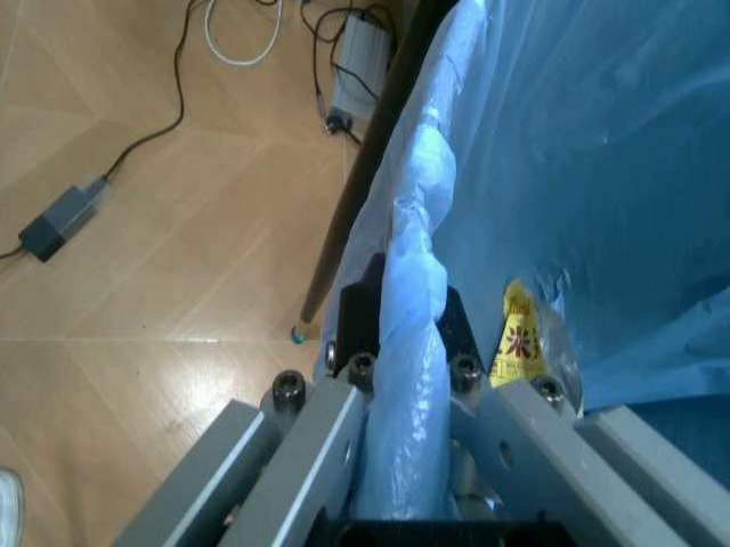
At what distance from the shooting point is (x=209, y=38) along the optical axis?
983mm

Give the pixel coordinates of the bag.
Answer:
(416, 275)

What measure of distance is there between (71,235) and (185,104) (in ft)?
1.124

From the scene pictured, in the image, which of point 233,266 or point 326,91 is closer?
point 233,266

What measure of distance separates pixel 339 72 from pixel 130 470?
0.855 m

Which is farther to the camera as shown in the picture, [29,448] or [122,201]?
[122,201]

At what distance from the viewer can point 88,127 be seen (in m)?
0.845

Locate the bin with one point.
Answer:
(582, 182)

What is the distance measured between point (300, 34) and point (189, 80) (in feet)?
1.062

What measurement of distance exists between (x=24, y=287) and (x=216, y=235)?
375mm

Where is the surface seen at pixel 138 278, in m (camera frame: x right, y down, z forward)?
(-0.495, 0.012, 0.794)

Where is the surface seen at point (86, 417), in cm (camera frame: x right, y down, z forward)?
(-54.8, 21.4, 71.0)

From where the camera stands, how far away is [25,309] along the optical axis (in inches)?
28.65

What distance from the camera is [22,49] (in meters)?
0.851

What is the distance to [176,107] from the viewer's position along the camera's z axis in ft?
2.991

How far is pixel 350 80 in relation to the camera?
101.4 centimetres

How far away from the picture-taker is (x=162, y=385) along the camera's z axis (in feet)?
2.483

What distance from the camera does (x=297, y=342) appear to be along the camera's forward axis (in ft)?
2.776

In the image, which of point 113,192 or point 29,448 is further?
point 113,192
